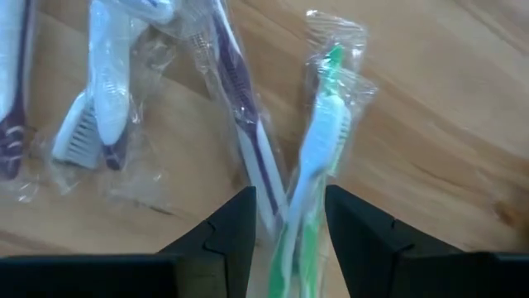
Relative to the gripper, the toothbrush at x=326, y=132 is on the right.
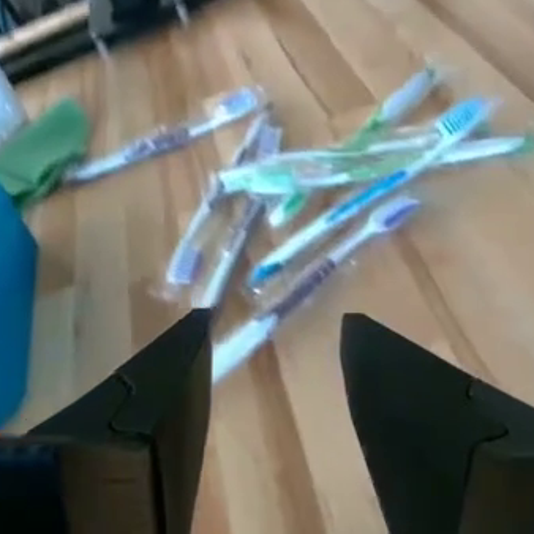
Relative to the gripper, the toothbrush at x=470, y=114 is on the right.
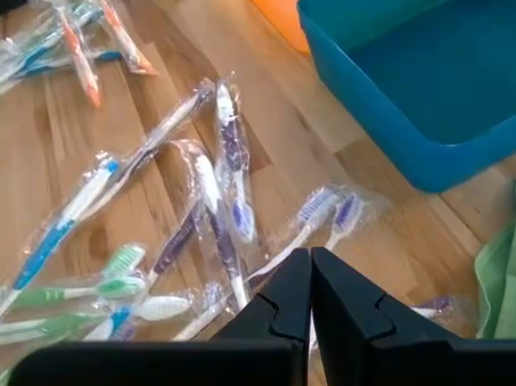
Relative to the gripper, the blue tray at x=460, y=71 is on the right.
